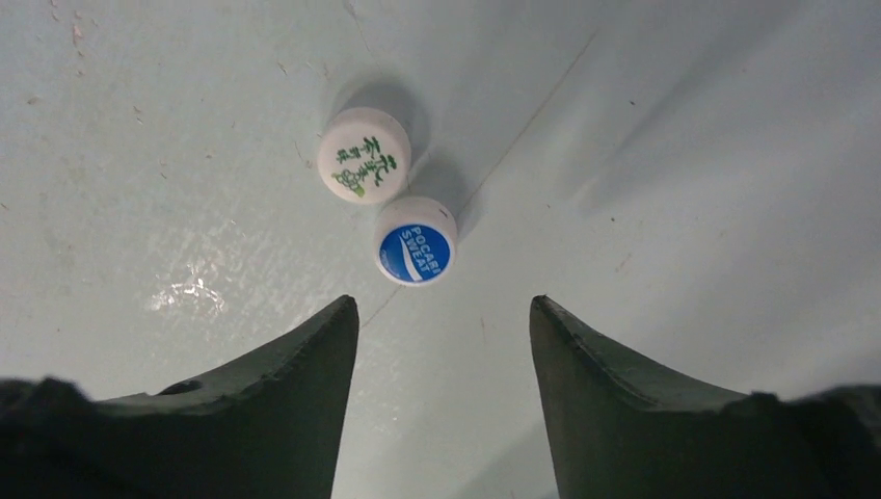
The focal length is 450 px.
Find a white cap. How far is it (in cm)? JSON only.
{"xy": [365, 142], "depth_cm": 13.8}
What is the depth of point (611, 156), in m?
0.154
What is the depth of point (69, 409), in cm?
4.0
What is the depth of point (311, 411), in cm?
9.7
